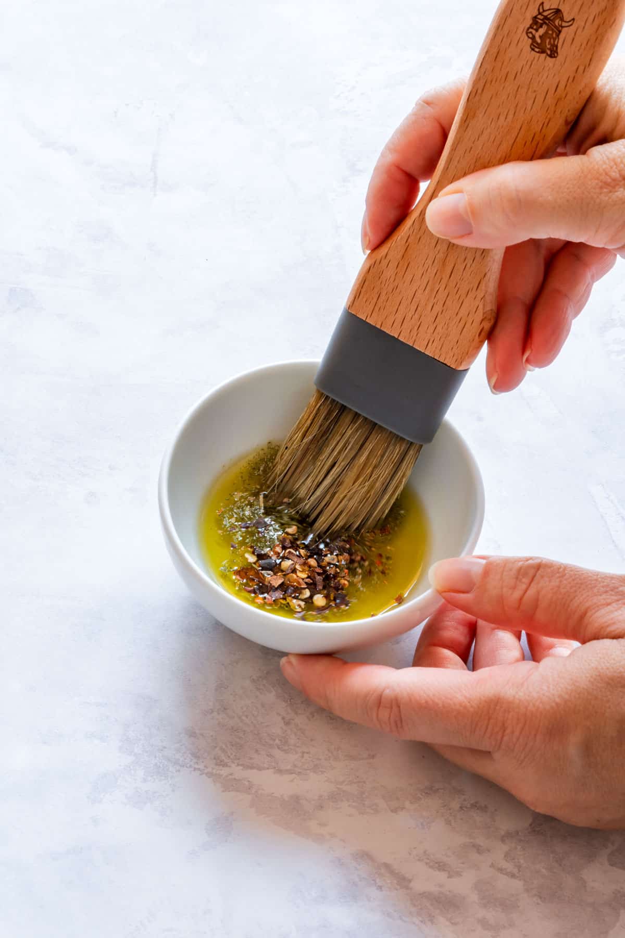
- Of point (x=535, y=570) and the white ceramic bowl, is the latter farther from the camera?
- yes
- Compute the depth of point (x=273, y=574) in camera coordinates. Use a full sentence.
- Point (x=273, y=574) lies at roughly 41.3cm from the camera.
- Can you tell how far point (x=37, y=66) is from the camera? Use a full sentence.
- From the lens, point (x=37, y=66) is about 55.5cm away.
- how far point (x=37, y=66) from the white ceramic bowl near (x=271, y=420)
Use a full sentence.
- Measured point to point, point (x=37, y=66) and the white ceramic bowl near (x=271, y=420) are 20.2cm apart.
